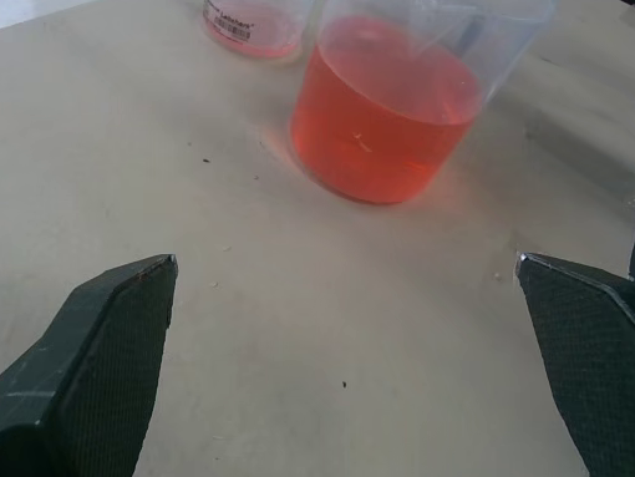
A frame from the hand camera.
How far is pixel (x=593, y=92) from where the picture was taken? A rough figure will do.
Pixel (x=593, y=92) sits about 386 millimeters away.
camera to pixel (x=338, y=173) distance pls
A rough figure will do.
Close to 220 millimeters.
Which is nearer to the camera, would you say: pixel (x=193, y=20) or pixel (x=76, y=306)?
Pixel (x=76, y=306), I think.
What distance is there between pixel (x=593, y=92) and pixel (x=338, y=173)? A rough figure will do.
Around 278 millimeters, point to point.
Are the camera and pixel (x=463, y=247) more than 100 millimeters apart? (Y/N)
Y.
